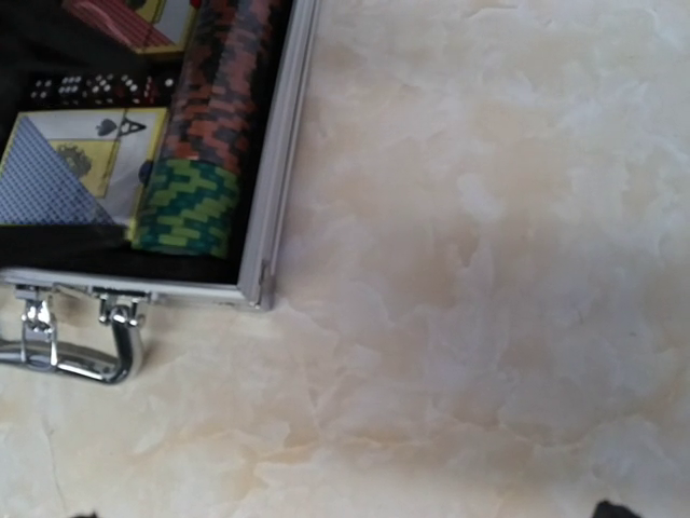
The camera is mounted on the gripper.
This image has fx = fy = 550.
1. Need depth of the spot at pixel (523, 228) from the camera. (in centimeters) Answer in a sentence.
The distance between the lens and the spot at pixel (523, 228) is 22.4 cm.
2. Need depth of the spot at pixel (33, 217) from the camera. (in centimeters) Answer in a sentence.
The distance between the lens and the spot at pixel (33, 217) is 23.4 cm.
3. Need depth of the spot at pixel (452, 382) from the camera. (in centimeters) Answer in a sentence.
The distance between the lens and the spot at pixel (452, 382) is 21.0 cm.
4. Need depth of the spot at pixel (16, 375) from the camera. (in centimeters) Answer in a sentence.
The distance between the lens and the spot at pixel (16, 375) is 24.1 cm.
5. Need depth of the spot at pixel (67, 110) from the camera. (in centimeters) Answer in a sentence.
The distance between the lens and the spot at pixel (67, 110) is 25.5 cm.
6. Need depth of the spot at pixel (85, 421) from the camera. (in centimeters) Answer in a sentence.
The distance between the lens and the spot at pixel (85, 421) is 22.9 cm.
